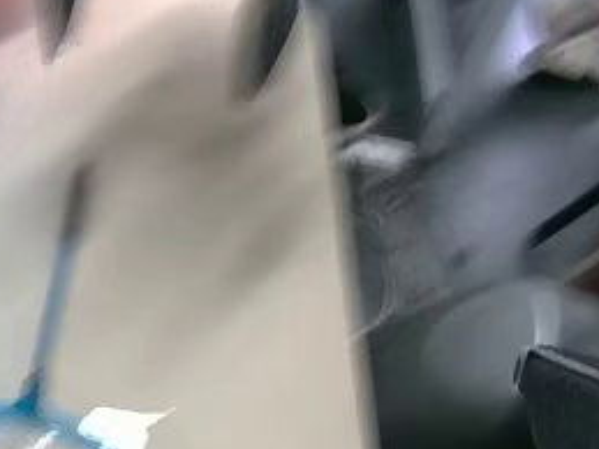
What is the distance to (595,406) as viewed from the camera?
0.295 feet

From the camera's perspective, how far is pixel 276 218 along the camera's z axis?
1.313ft

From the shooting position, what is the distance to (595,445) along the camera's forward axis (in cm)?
8.9

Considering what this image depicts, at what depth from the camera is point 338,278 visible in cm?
38.0

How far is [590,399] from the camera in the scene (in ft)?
0.30

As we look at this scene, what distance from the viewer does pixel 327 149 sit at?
45.2cm
